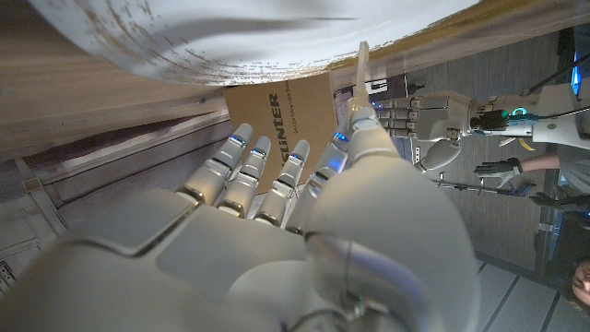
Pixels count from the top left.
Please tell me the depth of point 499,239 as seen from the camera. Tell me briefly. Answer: Looking through the camera, point 499,239 is about 1.7 metres away.
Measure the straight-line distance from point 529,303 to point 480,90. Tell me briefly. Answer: The distance from point 529,303 to point 480,90 is 1.4 metres.
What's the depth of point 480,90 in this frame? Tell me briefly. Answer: From the lens, point 480,90 is about 1.5 metres away.
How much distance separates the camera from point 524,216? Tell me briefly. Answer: The camera sees point 524,216 at a depth of 1.5 metres.
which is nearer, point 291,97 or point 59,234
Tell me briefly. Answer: Of point 291,97 and point 59,234, the lower depth value goes to point 291,97.
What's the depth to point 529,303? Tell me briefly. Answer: From where the picture was taken, point 529,303 is about 1.4 metres away.
